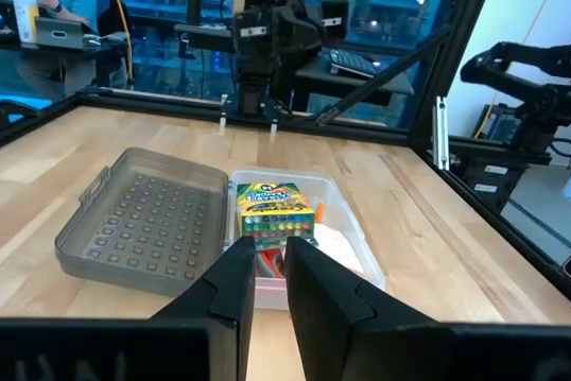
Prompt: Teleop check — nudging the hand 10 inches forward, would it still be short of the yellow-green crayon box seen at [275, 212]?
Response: No.

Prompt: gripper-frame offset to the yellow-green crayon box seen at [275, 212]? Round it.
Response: 2 centimeters right / 8 centimeters down / 21 centimeters forward.

